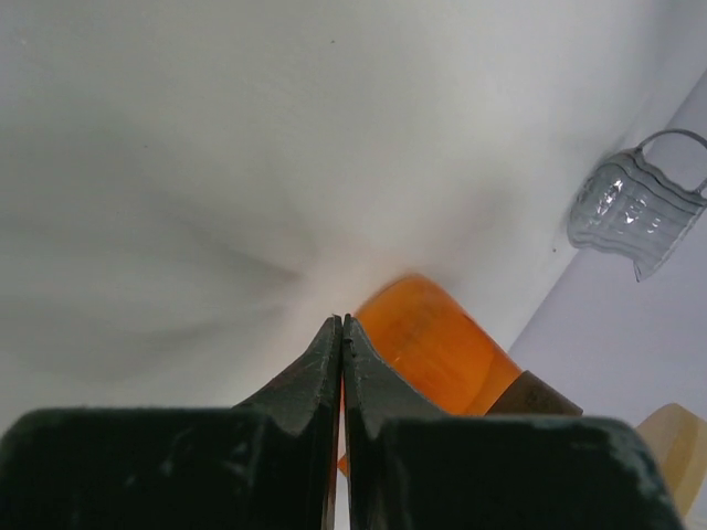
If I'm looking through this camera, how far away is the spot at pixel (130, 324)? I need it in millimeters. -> 120 mm
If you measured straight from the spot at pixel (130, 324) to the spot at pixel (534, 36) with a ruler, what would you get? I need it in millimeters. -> 203 mm
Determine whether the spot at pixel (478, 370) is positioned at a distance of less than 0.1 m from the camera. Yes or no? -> no
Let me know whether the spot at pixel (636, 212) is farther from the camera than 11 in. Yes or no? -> yes
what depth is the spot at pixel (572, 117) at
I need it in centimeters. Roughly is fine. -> 29 cm
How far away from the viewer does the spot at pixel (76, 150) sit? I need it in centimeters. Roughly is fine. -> 9 cm
